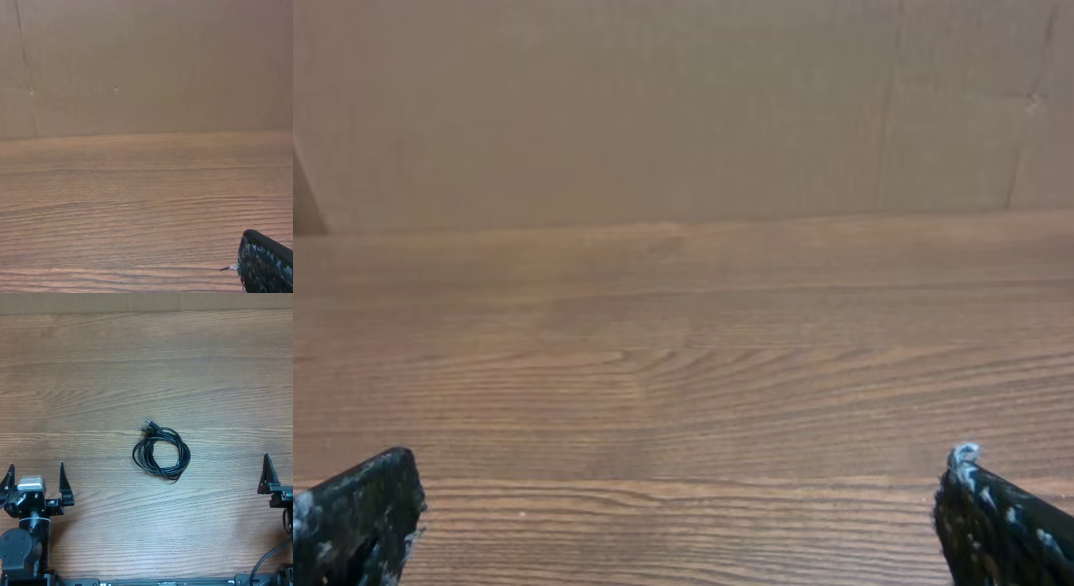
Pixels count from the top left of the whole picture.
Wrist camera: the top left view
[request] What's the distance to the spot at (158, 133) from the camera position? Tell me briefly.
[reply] Estimated at 64.2cm.
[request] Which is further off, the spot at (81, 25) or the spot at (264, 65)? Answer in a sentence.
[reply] The more distant is the spot at (264, 65).
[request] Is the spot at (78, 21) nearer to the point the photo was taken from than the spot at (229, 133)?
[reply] Yes.
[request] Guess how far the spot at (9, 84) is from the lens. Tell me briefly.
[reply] About 55.5cm from the camera.
